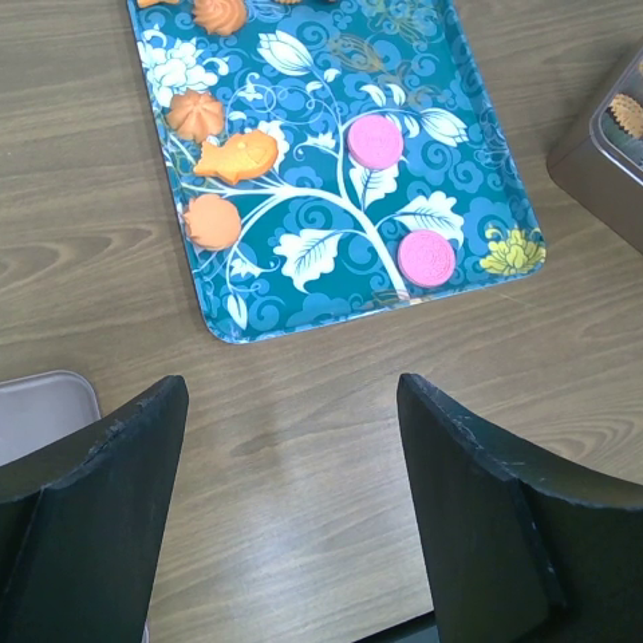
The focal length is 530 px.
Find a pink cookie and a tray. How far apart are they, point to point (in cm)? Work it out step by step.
Pink cookie: pixel (374, 139), depth ≈ 40.4 cm
Tray: pixel (311, 66), depth ≈ 41.5 cm
Gap across the image ≈ 7.9 cm
Depth gap = 41.5 - 40.4 = 1.1 cm
Straight-line distance = √(gap across the image² + depth gap²) = √(7.9² + 1.1²) = 8.0 cm
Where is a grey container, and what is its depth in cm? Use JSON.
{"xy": [608, 184], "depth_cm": 40.1}
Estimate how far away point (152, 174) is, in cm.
37.3
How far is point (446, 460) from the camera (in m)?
0.104
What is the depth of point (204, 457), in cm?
33.5
